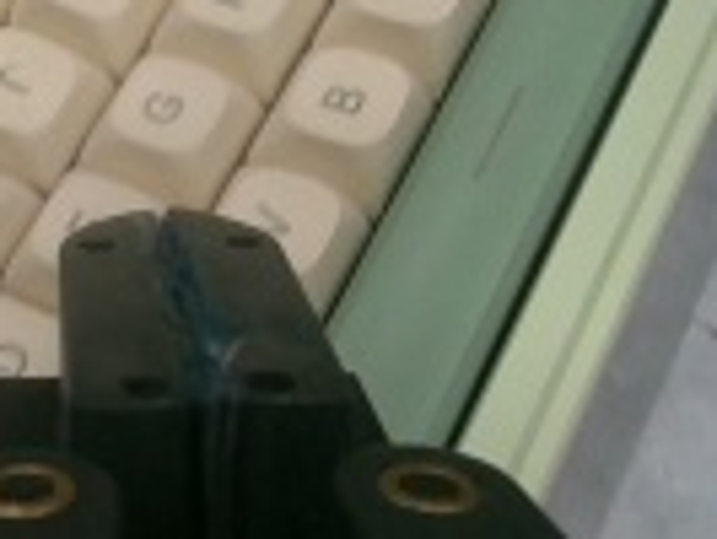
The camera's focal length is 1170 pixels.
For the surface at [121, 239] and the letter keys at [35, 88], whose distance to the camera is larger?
Looks like the letter keys at [35, 88].
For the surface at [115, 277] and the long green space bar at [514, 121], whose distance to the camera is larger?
Looks like the long green space bar at [514, 121].
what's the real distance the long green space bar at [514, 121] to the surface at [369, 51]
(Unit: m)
About 0.021 m.
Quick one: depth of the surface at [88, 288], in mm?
The depth is 98 mm.
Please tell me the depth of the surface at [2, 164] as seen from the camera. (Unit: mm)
About 142 mm.
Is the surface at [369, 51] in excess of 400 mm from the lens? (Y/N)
N
